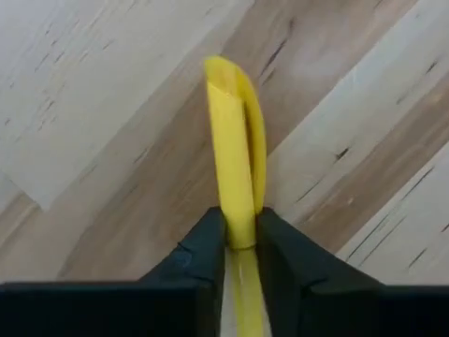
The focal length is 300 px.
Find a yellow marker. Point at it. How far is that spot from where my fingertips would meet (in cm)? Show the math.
Where the fingertips would meet: pixel (244, 224), depth ≈ 11.0 cm
Yellow marker: pixel (233, 178), depth ≈ 9.0 cm
Forward = object depth − fingertip depth = 9.0 − 11.0 = -2.0 cm
Right of the fingertips ≈ -0.5 cm
Down from the fingertips ≈ -1.7 cm
Total distance = √(forward² + right² + down²) = √((-2.0)² + (-0.5)² + (-1.7)²) = 2.7 cm
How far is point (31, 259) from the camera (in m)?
0.099
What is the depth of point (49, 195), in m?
0.097
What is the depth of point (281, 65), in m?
0.094
